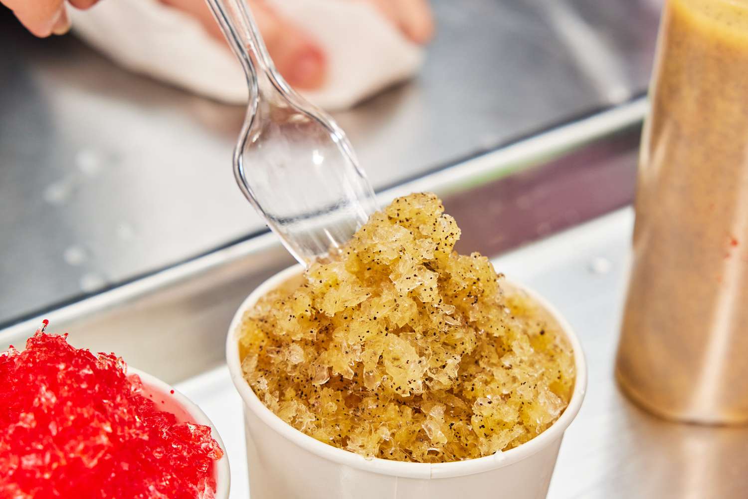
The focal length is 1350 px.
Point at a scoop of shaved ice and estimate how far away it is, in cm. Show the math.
Position in the image: (409, 346)
Opposite edges: (242, 325), (574, 370)
Size in the image = sqrt((574 - 242)**2 + (370 - 325)**2) = 335 px
Real size ~ 8.8 cm
Depth = focal length * real size / size in the image = 1350 * 8.8 / 335 = 35.5 cm
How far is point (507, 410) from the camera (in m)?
0.344
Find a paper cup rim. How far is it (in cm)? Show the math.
Position in the image: (402, 465)
Opposite edges: (235, 384), (567, 426)
Size in the image = sqrt((567 - 235)**2 + (426 - 384)**2) = 335 px
Real size ~ 8.4 cm
Depth = focal length * real size / size in the image = 1350 * 8.4 / 335 = 33.9 cm
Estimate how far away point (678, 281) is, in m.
0.440
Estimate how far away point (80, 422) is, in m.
0.314
